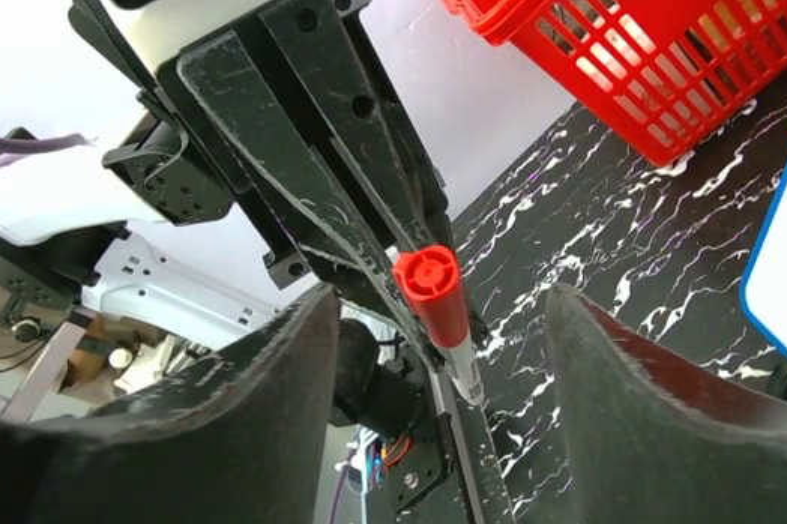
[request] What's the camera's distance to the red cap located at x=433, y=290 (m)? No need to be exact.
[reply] Roughly 0.11 metres.
